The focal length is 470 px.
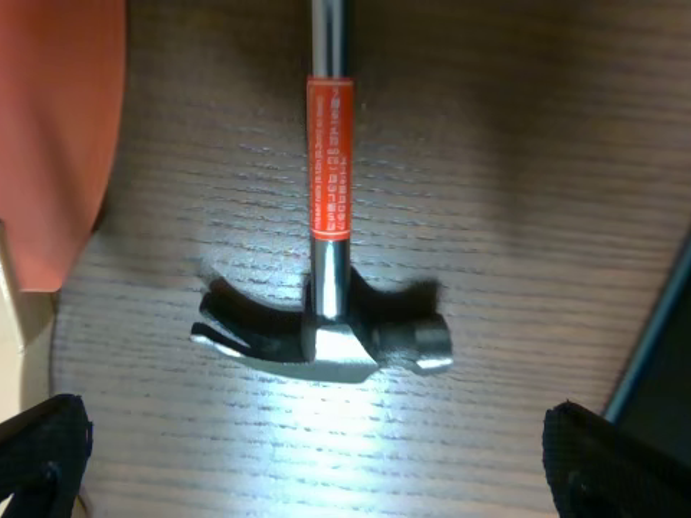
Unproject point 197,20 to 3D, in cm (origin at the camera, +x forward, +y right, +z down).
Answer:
(10.0, -3.2, -5.2)

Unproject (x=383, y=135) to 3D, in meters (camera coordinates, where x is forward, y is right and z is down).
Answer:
(0.114, 0.009, -0.030)

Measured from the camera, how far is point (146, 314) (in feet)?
0.418

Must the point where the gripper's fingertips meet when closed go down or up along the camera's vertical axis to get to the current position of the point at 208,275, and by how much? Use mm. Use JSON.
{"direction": "up", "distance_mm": 29}

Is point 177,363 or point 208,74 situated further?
point 177,363

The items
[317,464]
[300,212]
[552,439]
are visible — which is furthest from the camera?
[317,464]

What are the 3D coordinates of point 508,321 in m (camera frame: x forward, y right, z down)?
(0.138, 0.047, 0.018)

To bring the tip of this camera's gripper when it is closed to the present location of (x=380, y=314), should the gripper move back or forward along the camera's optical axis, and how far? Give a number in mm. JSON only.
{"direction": "forward", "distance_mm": 38}

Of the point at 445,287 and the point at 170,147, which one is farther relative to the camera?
the point at 445,287

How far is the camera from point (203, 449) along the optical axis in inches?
5.87

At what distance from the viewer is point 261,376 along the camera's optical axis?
0.457 feet

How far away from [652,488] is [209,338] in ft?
0.299

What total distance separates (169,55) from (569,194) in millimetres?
104

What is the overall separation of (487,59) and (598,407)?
11.5 centimetres

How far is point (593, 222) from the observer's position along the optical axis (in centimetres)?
12.7

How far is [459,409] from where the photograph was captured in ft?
0.493

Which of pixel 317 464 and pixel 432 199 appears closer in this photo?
pixel 432 199

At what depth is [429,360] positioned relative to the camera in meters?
0.122

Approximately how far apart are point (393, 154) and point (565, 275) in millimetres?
60

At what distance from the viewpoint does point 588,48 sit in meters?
0.109

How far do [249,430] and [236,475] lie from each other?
0.020m

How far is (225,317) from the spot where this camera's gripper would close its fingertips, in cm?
4.4

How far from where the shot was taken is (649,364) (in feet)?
0.464

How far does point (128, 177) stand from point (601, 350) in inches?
5.62

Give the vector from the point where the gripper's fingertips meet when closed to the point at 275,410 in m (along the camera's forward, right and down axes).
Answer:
(0.050, -0.015, 0.014)

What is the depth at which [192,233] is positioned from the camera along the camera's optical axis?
0.119 m

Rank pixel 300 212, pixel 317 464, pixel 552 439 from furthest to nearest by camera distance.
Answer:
pixel 317 464 > pixel 300 212 > pixel 552 439
